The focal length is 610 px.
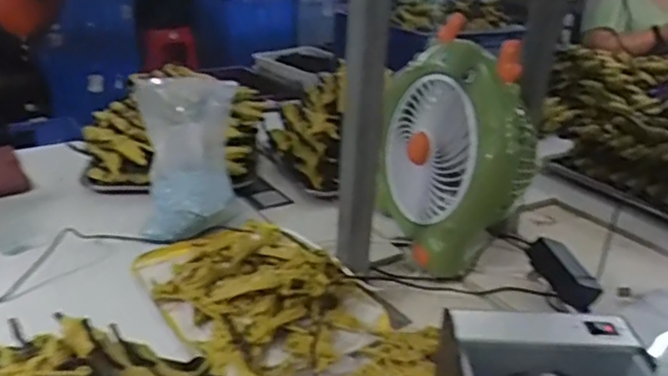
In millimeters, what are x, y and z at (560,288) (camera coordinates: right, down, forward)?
(256, 114, 691)

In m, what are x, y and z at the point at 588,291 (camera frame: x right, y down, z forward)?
(0.284, 0.115, 0.684)

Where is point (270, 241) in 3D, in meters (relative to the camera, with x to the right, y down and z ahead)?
(-0.072, 0.061, 0.695)

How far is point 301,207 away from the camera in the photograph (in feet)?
2.868

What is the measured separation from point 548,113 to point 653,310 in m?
0.551

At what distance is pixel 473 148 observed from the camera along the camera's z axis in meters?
0.674

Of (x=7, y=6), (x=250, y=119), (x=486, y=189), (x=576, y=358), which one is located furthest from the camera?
(x=7, y=6)

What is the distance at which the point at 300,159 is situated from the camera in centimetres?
93.4

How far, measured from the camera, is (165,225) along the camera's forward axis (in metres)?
0.761

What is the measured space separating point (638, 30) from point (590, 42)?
0.199m

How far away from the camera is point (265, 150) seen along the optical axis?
1.029 metres

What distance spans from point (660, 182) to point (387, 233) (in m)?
0.421

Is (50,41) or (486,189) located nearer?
(486,189)

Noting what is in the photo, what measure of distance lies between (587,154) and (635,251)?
0.189m

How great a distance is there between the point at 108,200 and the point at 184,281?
27.1 cm

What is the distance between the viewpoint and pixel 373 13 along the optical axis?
1.882 ft

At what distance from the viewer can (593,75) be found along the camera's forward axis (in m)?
1.200

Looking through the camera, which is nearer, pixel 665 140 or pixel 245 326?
pixel 245 326

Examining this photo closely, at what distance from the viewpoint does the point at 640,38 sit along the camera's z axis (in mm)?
1669

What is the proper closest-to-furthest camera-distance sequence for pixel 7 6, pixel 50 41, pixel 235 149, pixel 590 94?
1. pixel 235 149
2. pixel 590 94
3. pixel 7 6
4. pixel 50 41

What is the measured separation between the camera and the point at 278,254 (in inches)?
26.69

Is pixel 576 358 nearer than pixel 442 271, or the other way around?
pixel 576 358

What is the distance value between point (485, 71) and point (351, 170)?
182 mm
